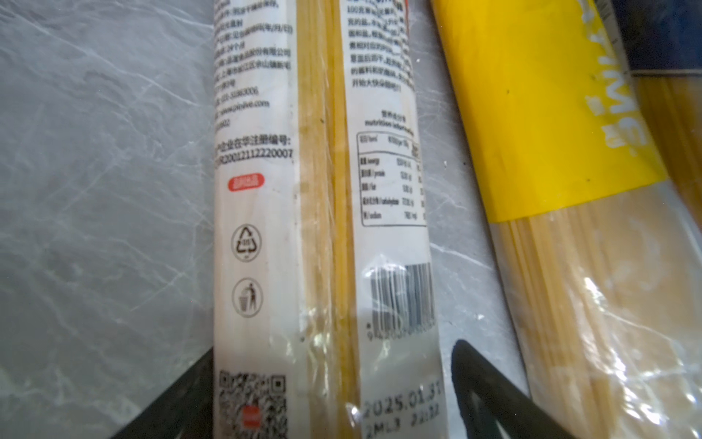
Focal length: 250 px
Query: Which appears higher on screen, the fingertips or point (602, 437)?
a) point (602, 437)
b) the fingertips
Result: b) the fingertips
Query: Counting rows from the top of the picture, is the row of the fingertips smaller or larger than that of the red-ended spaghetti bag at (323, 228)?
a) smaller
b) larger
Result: b) larger
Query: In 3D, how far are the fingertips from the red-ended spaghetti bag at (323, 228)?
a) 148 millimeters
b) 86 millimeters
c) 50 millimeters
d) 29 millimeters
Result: c) 50 millimeters
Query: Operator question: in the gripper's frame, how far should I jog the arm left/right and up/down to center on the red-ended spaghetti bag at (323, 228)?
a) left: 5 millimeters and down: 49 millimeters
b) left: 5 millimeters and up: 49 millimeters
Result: b) left: 5 millimeters and up: 49 millimeters
